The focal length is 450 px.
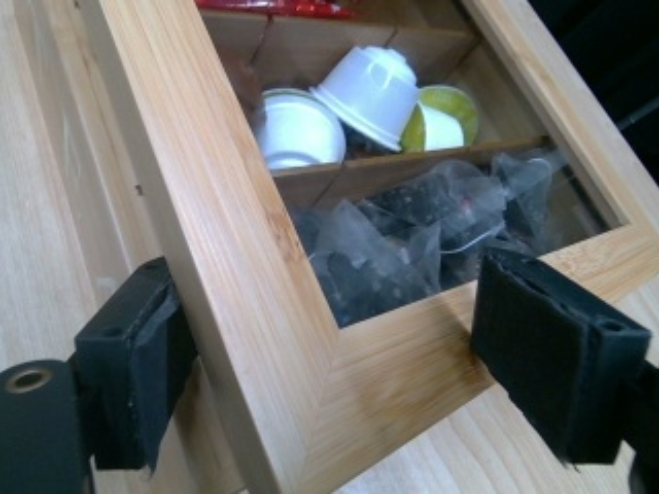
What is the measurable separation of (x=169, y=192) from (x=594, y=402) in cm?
7.6

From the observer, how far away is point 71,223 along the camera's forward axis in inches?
6.94

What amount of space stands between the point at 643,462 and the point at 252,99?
5.82 inches

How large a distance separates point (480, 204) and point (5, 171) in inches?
7.73

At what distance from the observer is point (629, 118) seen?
1977 millimetres

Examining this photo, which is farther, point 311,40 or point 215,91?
point 311,40

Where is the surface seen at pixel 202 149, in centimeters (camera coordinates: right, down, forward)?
(-2.4, -1.9, 8.4)

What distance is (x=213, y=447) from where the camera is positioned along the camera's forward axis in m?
0.085

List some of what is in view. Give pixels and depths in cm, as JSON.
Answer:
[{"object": "windowed lid", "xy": [200, 194], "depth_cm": 8.0}]

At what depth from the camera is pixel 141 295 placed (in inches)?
2.87

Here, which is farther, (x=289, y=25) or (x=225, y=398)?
(x=289, y=25)

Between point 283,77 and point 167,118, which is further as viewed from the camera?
point 283,77

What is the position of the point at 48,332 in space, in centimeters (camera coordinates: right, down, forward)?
(-10.3, 3.1, 15.6)

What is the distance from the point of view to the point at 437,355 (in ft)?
0.313

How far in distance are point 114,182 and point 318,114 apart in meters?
0.100

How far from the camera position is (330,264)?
0.148m

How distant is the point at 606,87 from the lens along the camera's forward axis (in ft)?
6.558

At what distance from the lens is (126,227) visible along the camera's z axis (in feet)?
0.331
